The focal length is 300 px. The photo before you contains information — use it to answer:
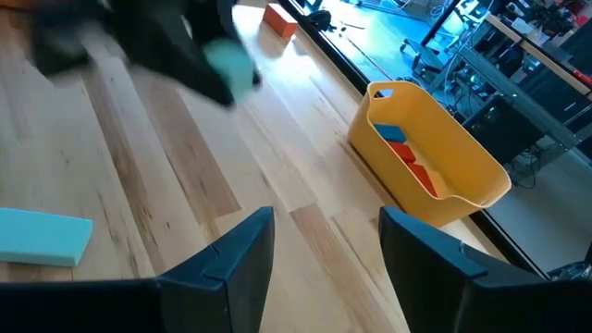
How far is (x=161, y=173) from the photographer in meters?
0.270

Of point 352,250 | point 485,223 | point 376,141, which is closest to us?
point 352,250

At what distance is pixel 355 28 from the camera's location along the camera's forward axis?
332.8 cm

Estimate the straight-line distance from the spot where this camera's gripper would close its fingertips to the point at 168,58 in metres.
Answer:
0.169

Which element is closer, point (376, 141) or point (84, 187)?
point (84, 187)

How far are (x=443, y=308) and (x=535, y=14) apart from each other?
338.3 cm

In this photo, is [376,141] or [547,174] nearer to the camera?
[376,141]

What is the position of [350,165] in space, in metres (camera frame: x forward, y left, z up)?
(0.398, -0.064, 0.003)

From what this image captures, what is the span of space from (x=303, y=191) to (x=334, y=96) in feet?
0.731

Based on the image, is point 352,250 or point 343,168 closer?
point 352,250

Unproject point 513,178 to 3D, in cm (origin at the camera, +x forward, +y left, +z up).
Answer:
(255.5, -181.6, -9.1)

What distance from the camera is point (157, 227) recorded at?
23.9 centimetres

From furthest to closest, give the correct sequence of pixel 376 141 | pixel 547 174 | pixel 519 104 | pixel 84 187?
pixel 547 174 > pixel 519 104 > pixel 376 141 > pixel 84 187

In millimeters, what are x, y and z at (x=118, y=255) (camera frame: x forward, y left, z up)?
(214, 131, -63)

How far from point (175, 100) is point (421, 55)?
3561 mm

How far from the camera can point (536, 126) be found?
2219mm

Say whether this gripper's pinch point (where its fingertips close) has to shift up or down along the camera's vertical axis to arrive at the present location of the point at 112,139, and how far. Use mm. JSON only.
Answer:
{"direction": "up", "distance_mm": 44}

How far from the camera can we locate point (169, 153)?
288mm

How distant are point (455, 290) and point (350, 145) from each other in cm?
37.0

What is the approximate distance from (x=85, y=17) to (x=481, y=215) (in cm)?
48.5

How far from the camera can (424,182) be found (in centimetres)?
41.2

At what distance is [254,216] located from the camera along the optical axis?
0.316ft

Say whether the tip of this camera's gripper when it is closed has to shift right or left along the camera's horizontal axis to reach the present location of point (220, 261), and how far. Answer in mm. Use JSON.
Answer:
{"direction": "left", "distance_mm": 29}

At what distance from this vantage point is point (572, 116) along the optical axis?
7.593 feet

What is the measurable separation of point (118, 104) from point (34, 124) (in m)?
0.070

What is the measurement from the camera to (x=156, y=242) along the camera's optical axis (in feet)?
0.759

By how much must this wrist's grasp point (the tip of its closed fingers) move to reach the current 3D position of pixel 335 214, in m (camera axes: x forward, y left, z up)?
(0.221, -0.027, -0.033)
